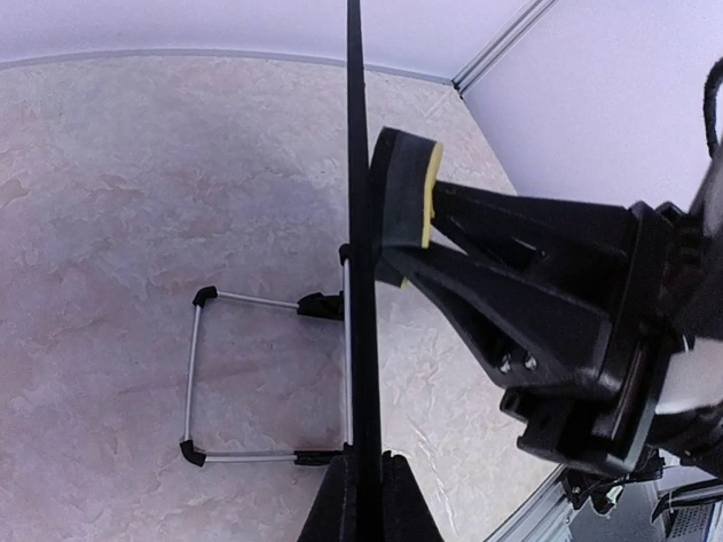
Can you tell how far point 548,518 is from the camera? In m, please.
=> About 0.44 m.
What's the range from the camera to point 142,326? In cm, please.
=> The depth is 31 cm.
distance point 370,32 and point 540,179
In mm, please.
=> About 439 mm apart.
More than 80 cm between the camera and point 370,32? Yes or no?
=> no
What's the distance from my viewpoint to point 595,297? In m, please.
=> Depth: 0.12 m.
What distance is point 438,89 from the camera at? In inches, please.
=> Roughly 29 in from the viewpoint.
